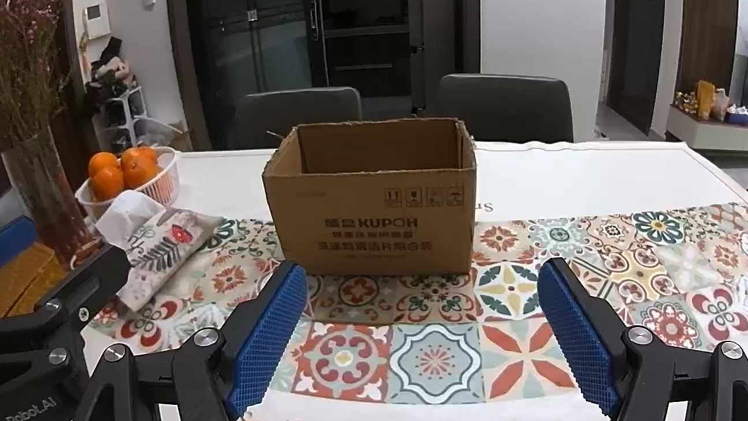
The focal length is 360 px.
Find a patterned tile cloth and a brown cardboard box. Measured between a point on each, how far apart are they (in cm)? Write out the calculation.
Patterned tile cloth: at (702, 275), depth ≈ 36.1 cm
Brown cardboard box: at (359, 197), depth ≈ 36.2 cm
Gap across the image ≈ 46.8 cm
Depth gap = 36.2 − 36.1 = 0.1 cm
Straight-line distance = √(gap across the image² + depth gap²) = √(46.8² + 0.1²) = 46.8 cm
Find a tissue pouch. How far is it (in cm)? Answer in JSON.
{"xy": [170, 236], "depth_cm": 40.9}
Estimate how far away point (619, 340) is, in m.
0.073
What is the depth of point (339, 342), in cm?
33.3
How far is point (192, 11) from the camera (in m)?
1.454
